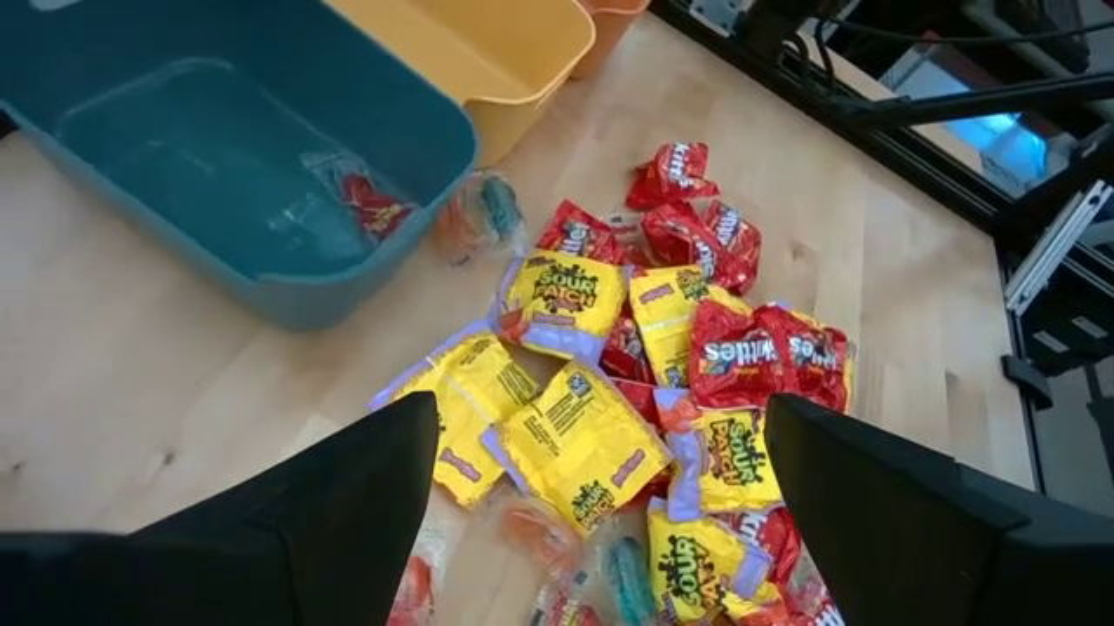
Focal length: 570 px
(1) How wide is the candy seen at (582, 452) where the fingers would close on it? Use centimetres.
Solution: 7.0 cm
(2) Does the red sweet seen at (671, 179) or the teal bin seen at (183, 98) sit farther from the camera?
Solution: the red sweet
